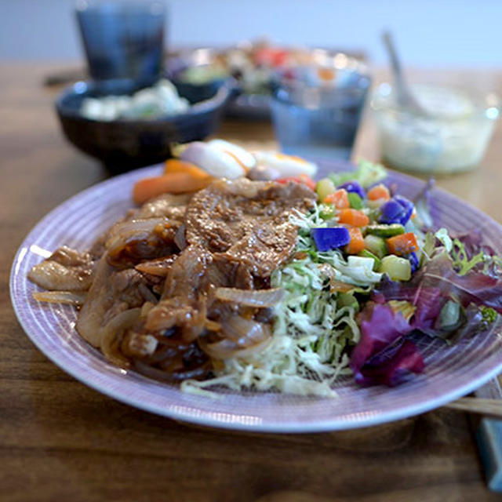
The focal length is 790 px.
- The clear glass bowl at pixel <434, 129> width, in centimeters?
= 8.8
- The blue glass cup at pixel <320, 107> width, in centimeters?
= 7.5
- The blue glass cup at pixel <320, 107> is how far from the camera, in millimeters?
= 600
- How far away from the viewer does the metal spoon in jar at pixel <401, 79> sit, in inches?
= 25.9
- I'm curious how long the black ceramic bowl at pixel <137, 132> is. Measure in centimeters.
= 11.4
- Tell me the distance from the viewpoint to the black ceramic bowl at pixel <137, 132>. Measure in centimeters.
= 56.3
